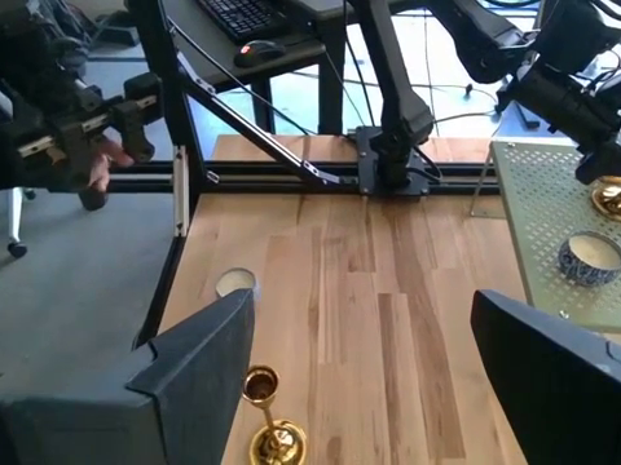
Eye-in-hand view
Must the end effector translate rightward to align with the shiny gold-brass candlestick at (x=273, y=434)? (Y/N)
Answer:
N.
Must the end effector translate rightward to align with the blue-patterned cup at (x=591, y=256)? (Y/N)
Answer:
Y.
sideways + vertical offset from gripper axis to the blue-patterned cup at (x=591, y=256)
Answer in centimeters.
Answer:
Right: 27.5 centimeters; down: 12.9 centimeters.
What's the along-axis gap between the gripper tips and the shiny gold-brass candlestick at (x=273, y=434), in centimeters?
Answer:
Roughly 27.9 centimeters.
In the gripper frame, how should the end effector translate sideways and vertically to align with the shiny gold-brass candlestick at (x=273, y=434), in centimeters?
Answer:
Left: 7.9 centimeters; down: 33.6 centimeters.
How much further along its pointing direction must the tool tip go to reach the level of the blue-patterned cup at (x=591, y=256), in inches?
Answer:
Roughly 12.8 inches.
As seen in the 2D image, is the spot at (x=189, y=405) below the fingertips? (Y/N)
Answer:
Y.
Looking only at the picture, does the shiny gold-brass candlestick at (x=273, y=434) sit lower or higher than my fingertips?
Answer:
Lower.
